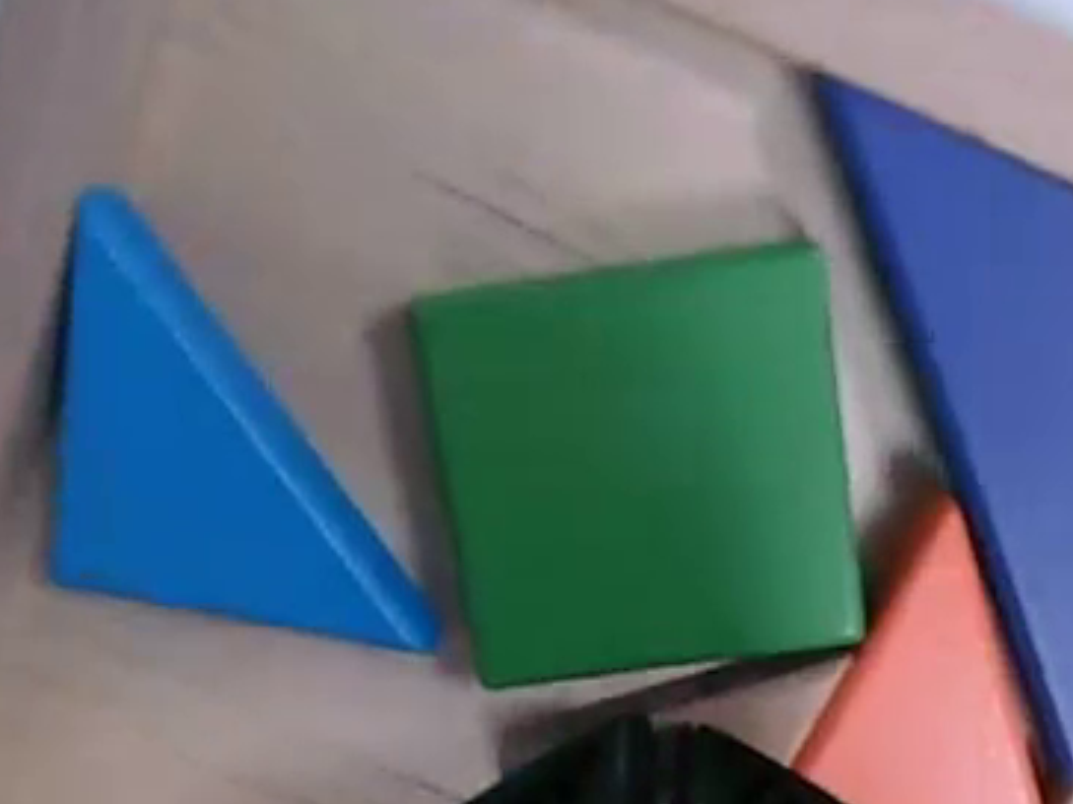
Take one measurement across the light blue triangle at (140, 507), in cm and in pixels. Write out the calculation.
Actual size ≈ 2.6 cm
Edge pixels: (51, 574), (280, 403)
Size in the image = √((280 - 51)² + (574 - 403)²) = 286 px
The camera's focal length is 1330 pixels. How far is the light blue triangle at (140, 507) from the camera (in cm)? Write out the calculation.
Depth = focal length · actual size / size in the image = 1330 · 2.6 / 286 = 12.1 cm
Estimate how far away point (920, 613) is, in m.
0.116
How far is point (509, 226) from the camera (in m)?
0.114
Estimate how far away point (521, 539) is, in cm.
11.5
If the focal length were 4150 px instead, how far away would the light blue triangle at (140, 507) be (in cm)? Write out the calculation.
Depth = focal length · actual size / size in the image = 4150 · 2.6 / 286 = 37.7 cm
